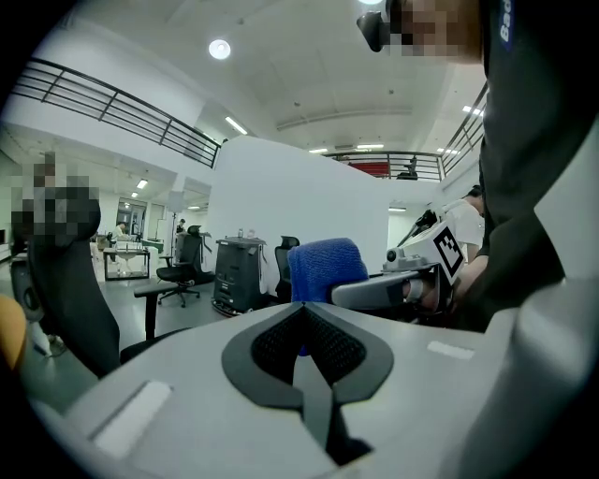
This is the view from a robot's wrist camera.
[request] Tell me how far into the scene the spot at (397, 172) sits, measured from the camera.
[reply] It's roughly 3.18 m from the lens.
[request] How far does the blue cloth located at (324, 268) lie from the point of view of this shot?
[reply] 0.14 m.
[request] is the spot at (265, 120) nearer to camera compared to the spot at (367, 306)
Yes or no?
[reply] no
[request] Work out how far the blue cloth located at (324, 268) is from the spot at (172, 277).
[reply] About 2.35 m apart.
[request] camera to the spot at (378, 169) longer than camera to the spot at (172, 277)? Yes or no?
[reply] yes
